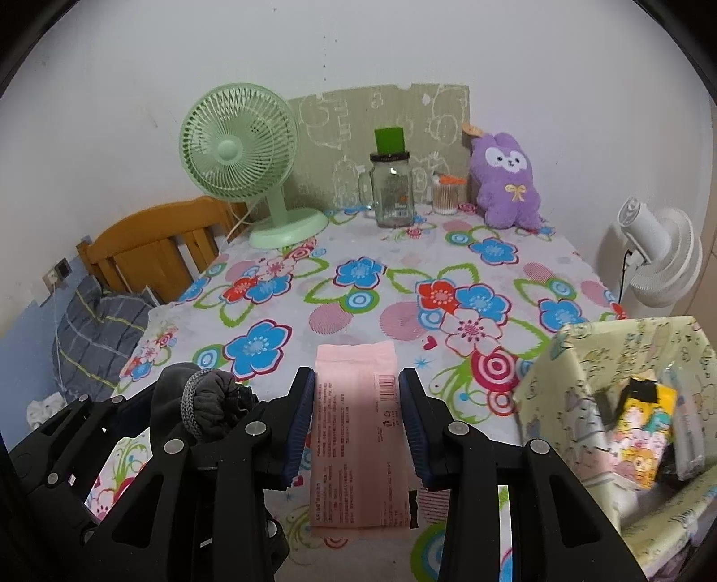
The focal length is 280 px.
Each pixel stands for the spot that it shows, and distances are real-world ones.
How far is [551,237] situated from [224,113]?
60.6 cm

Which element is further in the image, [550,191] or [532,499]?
[550,191]

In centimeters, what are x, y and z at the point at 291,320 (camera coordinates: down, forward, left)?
(1.7, 33.5, 8.0)

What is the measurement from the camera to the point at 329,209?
2.066ft

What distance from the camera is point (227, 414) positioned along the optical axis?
0.340 feet

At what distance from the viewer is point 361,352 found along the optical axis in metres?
0.13

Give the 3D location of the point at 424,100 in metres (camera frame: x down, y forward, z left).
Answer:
(-0.435, 0.447, -0.144)

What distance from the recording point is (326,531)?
3.23 inches

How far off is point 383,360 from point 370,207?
54.4 cm

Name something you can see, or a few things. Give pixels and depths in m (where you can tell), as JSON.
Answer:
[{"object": "patterned box", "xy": [582, 358]}, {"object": "purple plush", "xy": [506, 178], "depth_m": 0.421}, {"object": "pink packet", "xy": [358, 430], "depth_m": 0.106}]

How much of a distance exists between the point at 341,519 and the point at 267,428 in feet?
0.17

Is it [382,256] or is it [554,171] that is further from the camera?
[554,171]

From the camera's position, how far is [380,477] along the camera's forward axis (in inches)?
3.65

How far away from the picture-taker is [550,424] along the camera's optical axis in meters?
0.13

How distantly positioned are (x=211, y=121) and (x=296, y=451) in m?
0.46

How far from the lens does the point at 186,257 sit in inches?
29.82

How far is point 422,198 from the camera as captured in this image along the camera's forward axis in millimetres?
594

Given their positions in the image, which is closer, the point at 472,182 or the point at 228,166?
the point at 228,166
